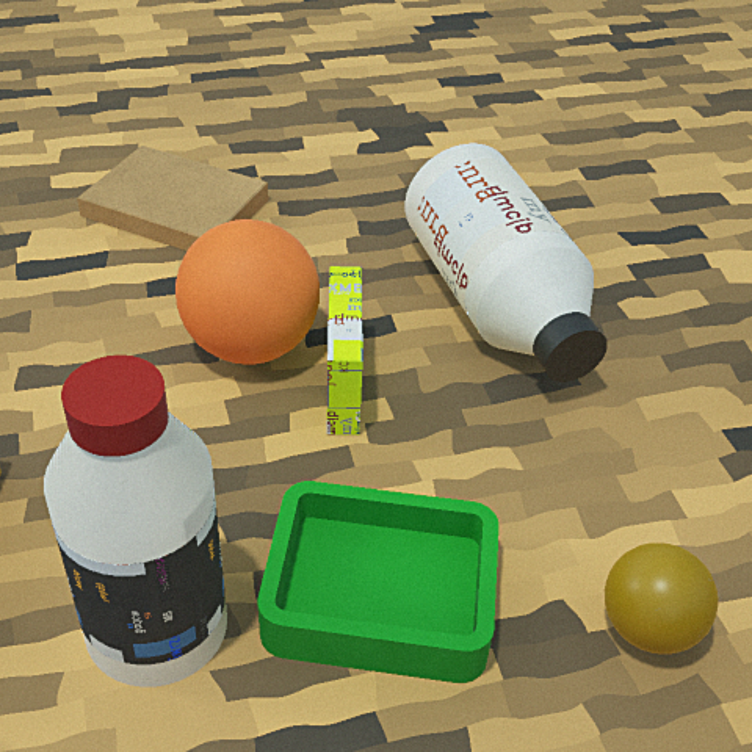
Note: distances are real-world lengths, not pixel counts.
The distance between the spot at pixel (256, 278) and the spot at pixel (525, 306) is 120 millimeters.
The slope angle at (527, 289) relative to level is 46°.
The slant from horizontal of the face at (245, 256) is 23°.
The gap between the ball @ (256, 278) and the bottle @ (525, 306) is 64 millimeters.
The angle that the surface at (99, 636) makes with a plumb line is 0°.
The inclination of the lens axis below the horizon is 43°.
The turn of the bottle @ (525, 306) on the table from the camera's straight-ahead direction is 22°.
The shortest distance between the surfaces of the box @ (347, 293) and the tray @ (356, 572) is 46 millimeters.
